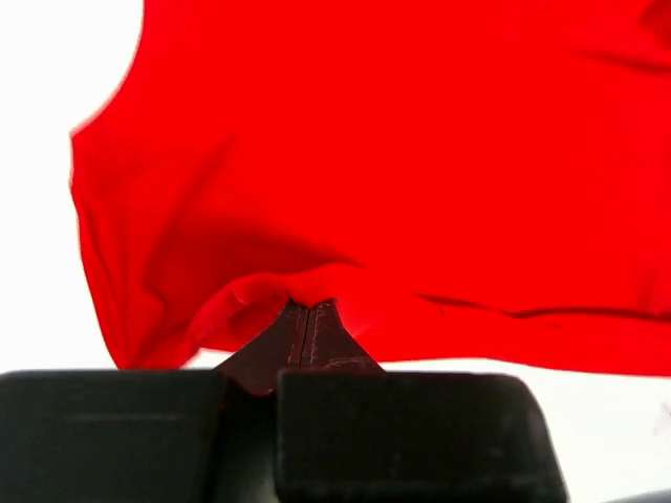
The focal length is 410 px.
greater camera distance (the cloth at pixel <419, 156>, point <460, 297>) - Point <460, 297>.
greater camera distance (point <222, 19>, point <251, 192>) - Point <251, 192>.
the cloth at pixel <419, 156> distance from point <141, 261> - 19.5 cm.
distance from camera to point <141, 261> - 25.7 cm.
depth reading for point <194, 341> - 27.6 cm.
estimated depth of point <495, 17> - 25.7 cm.
